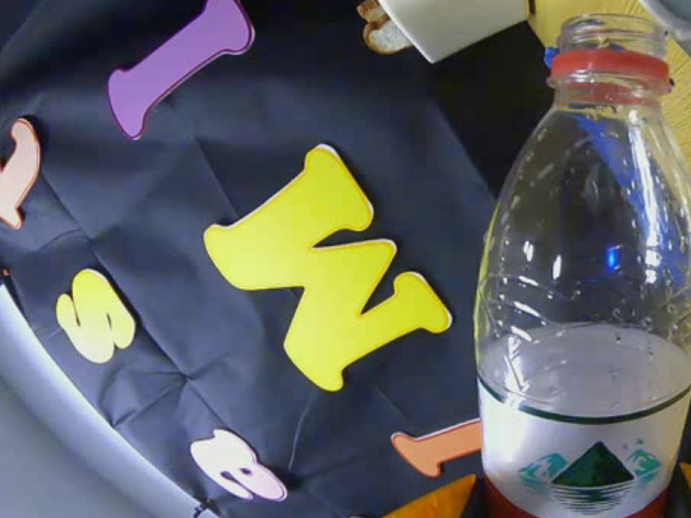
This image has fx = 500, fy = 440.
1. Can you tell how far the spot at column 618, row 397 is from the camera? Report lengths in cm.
roughly 9 centimetres
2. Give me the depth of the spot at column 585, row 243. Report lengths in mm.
roughly 87 millimetres
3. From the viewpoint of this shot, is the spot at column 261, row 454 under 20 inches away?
nope
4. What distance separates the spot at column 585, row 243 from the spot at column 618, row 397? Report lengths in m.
roughly 0.04 metres
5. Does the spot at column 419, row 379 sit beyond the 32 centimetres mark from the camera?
yep
